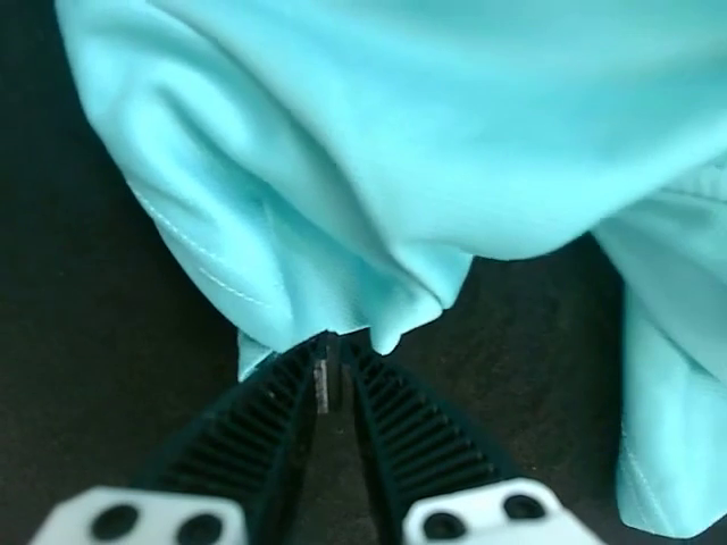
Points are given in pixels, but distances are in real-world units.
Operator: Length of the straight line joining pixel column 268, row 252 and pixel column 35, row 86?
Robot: Estimated: 8 centimeters.
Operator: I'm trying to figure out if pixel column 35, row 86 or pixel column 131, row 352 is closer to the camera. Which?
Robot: Looks like pixel column 35, row 86.
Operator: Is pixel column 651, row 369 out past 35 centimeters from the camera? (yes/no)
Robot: No
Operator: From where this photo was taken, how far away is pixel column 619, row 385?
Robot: I'd say 18 centimeters.
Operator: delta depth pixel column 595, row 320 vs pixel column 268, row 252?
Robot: Estimated 3 centimeters.
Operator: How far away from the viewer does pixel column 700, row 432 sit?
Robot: It's about 17 centimeters away.
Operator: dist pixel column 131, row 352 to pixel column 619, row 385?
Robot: Approximately 17 centimeters.
